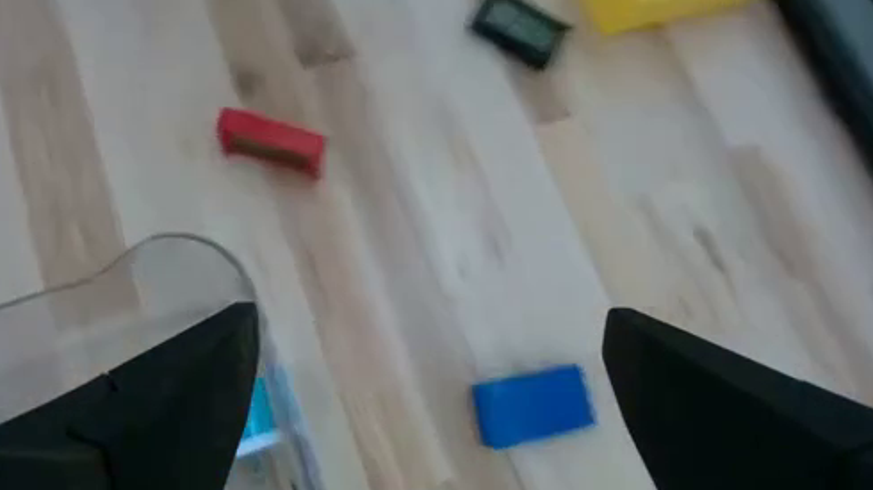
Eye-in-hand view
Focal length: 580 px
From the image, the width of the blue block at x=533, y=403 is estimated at 3.7 centimetres.
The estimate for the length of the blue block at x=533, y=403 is 6.4 centimetres.
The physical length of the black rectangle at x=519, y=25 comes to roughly 6.1 centimetres.
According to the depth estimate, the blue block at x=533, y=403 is 31.7 centimetres from the camera.
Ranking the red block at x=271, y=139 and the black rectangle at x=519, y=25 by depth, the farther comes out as the black rectangle.
